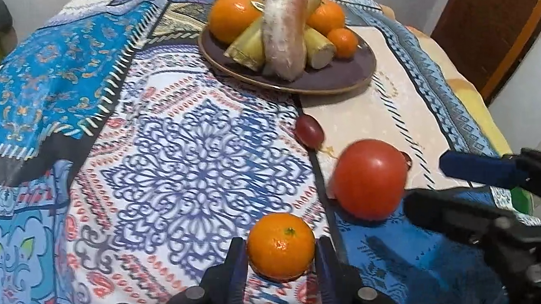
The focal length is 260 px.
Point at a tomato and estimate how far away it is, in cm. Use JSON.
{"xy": [368, 184], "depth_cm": 13.5}
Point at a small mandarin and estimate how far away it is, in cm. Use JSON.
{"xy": [281, 247], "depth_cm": 11.0}
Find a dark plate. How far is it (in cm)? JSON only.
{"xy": [349, 78], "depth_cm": 23.2}
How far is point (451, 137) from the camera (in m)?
0.24
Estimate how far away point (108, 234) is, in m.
0.12
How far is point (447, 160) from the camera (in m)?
0.14
